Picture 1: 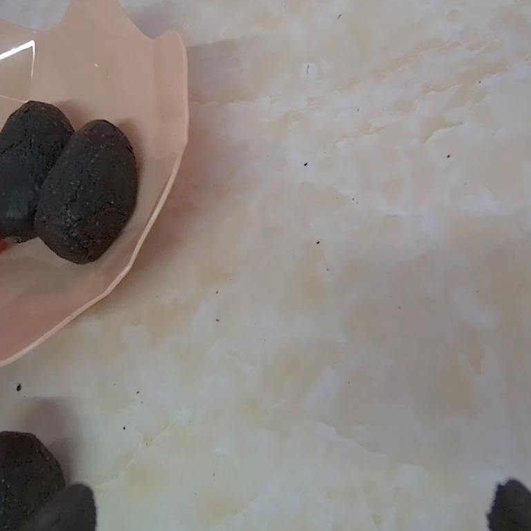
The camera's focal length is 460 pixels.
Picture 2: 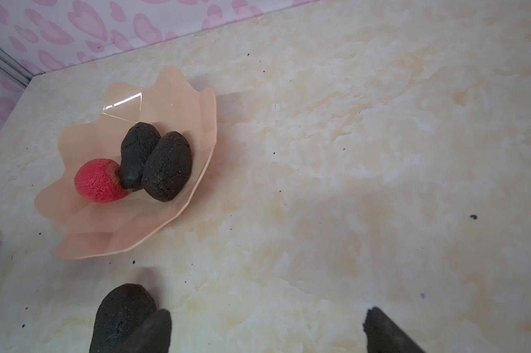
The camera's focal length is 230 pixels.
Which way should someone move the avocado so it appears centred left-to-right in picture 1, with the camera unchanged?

right

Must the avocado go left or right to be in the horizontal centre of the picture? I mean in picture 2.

right

